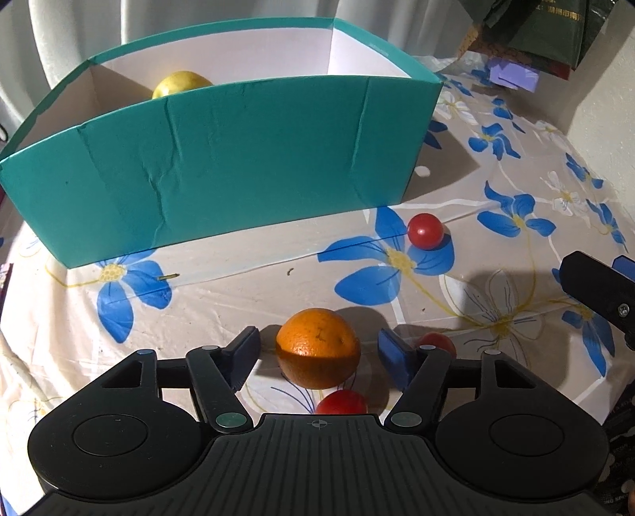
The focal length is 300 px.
Query: Judge whether the orange near (x=318, y=347) lies more than 6.3 centimeters away from the camera. Format: JSON
Result: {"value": true}
Query: Judge whether the yellow fruit near (x=181, y=83) lies more than 10 centimeters away from the camera. Format: JSON
Result: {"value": true}
Query: Judge whether the teal box near (x=222, y=167) lies more than 9 centimeters away from the camera. Format: JSON
Result: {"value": true}
